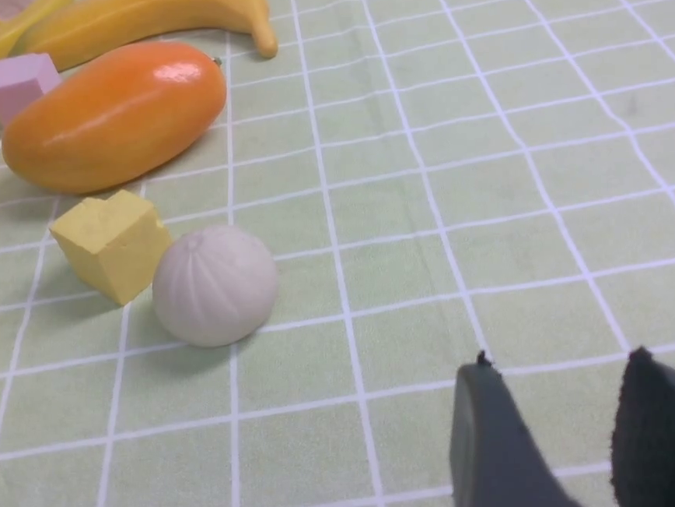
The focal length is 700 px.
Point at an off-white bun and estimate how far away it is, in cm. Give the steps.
Location: (215, 286)
Edge pixels: (152, 285), (277, 285)
Span in pixels = 277 − 152 = 125 px
Real span ≈ 4.9 cm
Distance from the camera = focal length × real span ÷ span in pixels = 700 × 4.9 ÷ 125 = 27.4 cm
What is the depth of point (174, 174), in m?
0.386
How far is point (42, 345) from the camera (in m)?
0.311
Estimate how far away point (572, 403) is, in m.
0.245
